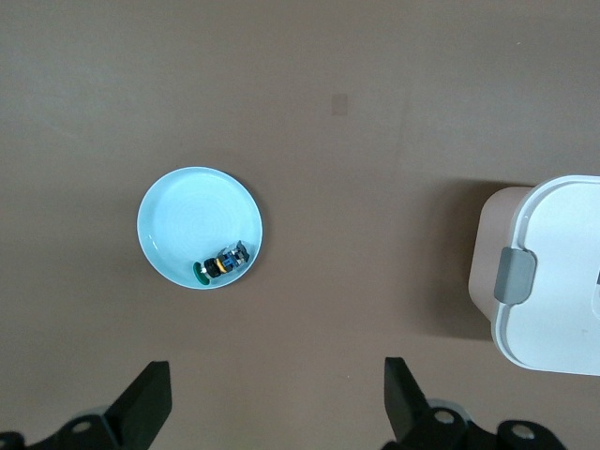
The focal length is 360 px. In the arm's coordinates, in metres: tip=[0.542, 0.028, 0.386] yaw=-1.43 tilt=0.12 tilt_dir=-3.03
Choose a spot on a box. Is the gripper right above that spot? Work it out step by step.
Box: at (553, 272)
Spot straight below the gripper: (296, 217)
Gap right in the image: about 0.292 m
Gap up in the image: about -0.043 m
Image right, in the arm's axes = (cos(yaw), sin(yaw)) = (cos(-1.43), sin(-1.43)) = (0.140, -0.990)
Image up, in the arm's axes = (-sin(yaw), cos(yaw)) = (0.990, 0.140)
Move = gap right * image right + gap up * image up = 0.292 * (0.140, -0.990) + (-0.043) * (0.990, 0.140) = (-0.002, -0.295) m
Goal = tip + move = (0.542, 0.028) + (-0.002, -0.295) = (0.540, -0.267) m
Length of the move = sqrt((-0.002)^2 + (-0.295)^2) = 0.295 m
Lined up (within 0.02 m)? 0.295 >= 0.02, so no
